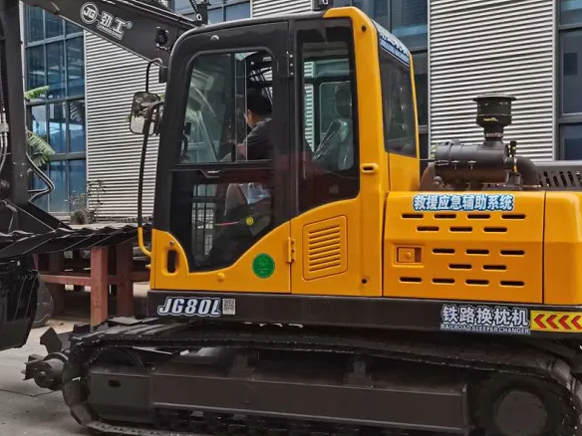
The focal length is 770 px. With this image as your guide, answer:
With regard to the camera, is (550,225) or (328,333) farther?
(328,333)

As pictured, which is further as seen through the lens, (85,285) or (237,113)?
(85,285)

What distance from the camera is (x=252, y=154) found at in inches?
199

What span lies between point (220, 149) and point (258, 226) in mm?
585

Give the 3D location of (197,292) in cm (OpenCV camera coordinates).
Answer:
(-63, 51, 527)

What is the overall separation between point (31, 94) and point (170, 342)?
16.6 metres

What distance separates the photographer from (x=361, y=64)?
481cm

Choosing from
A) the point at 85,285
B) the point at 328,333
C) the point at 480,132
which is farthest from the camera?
the point at 480,132

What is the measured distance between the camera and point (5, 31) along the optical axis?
7.10 m

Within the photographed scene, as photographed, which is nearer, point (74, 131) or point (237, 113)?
point (237, 113)

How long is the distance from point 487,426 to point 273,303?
5.09 ft

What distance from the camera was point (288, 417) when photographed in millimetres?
5063

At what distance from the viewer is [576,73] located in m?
12.6

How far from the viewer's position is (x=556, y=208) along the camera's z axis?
14.0 feet

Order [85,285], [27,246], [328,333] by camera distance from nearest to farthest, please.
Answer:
[328,333] < [27,246] < [85,285]

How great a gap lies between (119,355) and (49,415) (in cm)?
102

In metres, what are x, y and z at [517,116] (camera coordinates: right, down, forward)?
(3.89, -1.73, 12.94)

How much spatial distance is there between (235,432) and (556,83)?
31.4 feet

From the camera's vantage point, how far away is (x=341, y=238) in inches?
189

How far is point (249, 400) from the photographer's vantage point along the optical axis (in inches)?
202

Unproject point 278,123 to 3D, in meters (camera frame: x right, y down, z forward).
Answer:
(-0.08, -0.60, 4.96)

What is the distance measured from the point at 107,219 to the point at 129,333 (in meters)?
13.4

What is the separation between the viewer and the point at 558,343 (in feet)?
15.3
